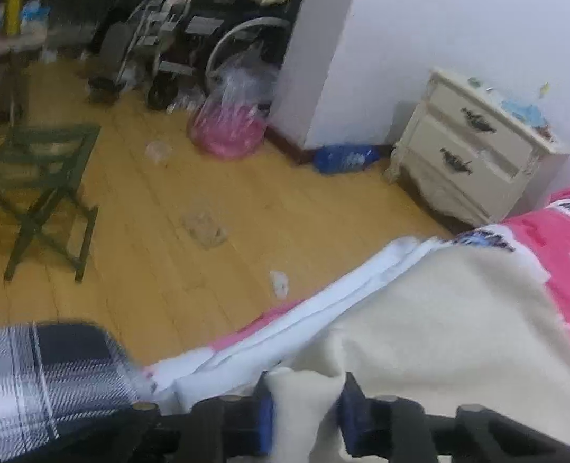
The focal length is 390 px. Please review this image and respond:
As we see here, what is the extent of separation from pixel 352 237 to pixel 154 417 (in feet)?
4.22

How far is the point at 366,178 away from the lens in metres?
1.68

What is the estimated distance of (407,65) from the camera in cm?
150.2

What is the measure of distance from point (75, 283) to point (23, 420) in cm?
96.4

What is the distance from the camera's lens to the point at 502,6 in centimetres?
138.6

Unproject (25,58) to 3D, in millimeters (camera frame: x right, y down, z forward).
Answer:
(-1754, -1241, 2038)

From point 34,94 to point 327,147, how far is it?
61.73 inches

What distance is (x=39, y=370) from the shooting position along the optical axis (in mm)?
97

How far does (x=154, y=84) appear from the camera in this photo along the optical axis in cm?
168.1

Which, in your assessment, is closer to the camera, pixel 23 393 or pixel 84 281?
pixel 23 393

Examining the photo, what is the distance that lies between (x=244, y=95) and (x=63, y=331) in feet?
4.98

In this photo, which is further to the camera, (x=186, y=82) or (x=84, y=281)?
(x=186, y=82)

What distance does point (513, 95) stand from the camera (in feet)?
4.90

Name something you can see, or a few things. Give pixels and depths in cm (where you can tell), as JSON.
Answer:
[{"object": "wheelchair", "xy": [208, 43], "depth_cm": 155.0}, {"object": "white cloth", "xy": [329, 307]}, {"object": "cream garment", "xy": [451, 329], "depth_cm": 16.0}, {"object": "nightstand", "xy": [472, 149], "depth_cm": 133.3}, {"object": "black-and-white plaid fabric", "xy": [1, 376], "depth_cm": 8.8}]

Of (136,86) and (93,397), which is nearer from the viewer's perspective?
(93,397)

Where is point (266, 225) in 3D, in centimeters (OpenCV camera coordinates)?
(-6.1, -2.0, 127.2)

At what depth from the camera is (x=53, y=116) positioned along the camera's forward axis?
5.067 ft

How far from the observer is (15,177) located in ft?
2.56
